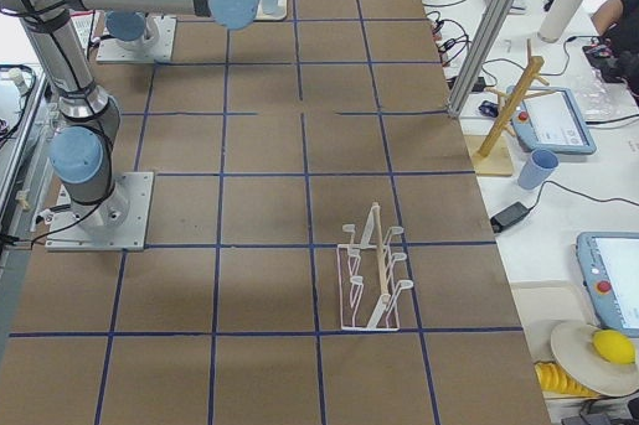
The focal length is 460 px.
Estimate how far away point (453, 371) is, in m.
1.013
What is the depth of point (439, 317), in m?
1.081
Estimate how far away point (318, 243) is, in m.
1.184
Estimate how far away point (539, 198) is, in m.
1.350
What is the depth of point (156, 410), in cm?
97.9
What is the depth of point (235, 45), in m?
1.581
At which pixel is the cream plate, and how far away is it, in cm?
(573, 347), 108.8 cm
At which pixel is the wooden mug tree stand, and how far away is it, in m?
(490, 153), 1.406 m
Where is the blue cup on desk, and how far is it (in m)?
(541, 162), 1.310 m
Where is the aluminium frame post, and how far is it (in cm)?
(503, 3), 110.0 cm
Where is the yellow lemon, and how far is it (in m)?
(613, 345), 1.042 m
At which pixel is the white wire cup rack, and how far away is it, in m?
(370, 288), 1.115 m
